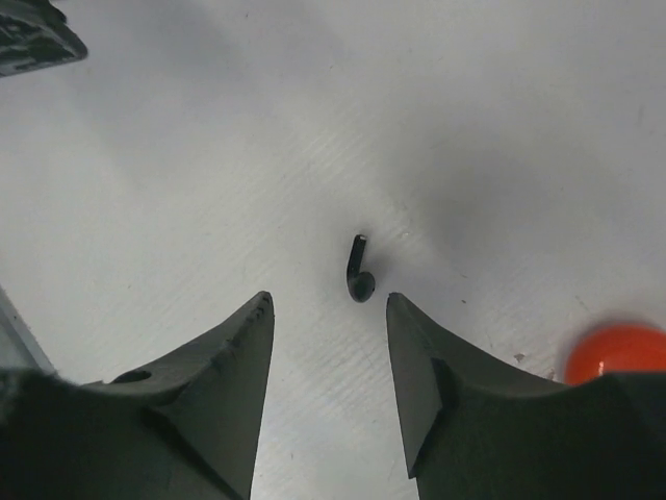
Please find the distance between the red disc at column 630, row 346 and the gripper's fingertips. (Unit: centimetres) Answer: 12.2
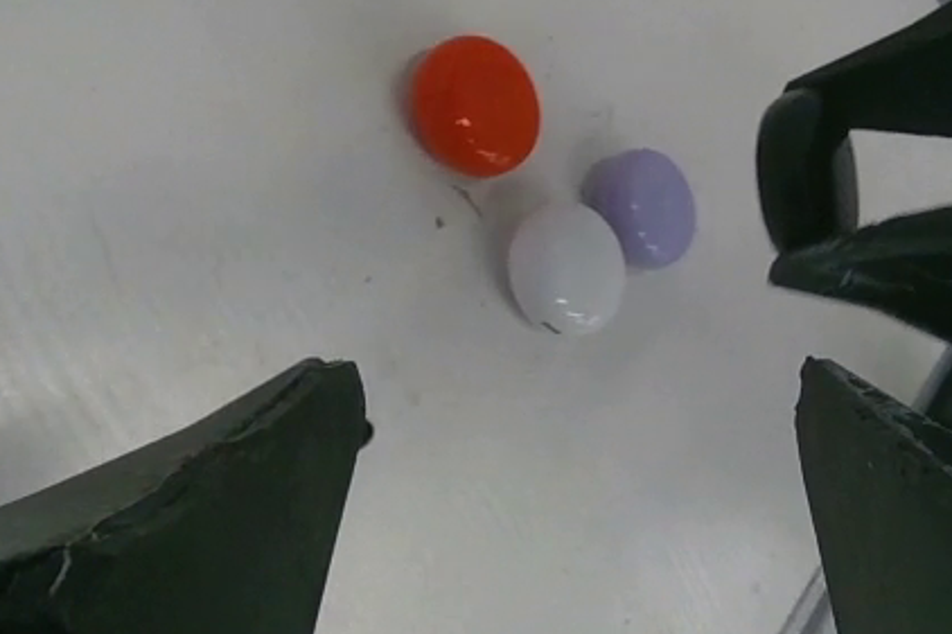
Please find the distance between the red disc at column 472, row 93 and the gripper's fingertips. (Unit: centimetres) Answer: 17.0
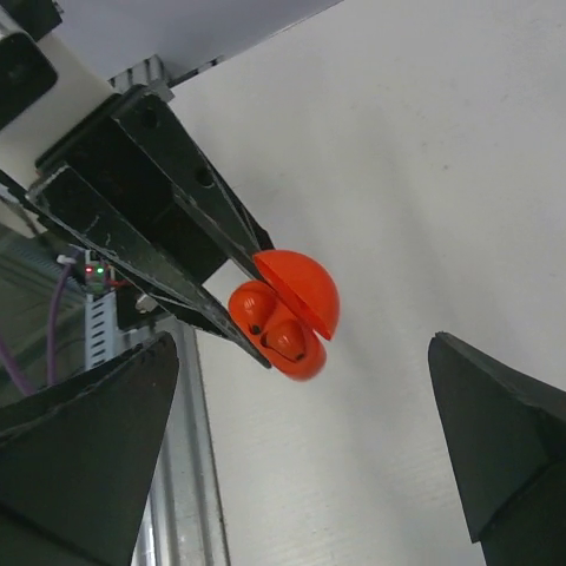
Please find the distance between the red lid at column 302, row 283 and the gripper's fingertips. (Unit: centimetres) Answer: 3.0
